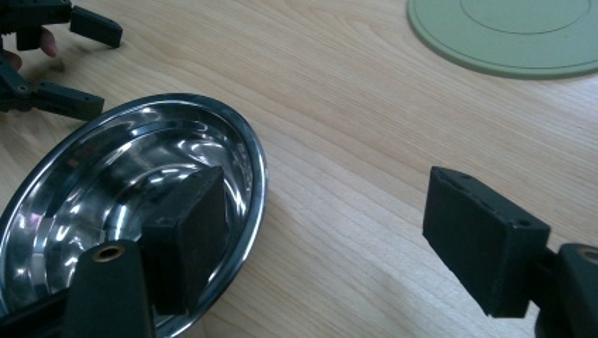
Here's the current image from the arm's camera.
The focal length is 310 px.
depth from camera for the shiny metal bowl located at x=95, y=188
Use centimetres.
17.8 centimetres.
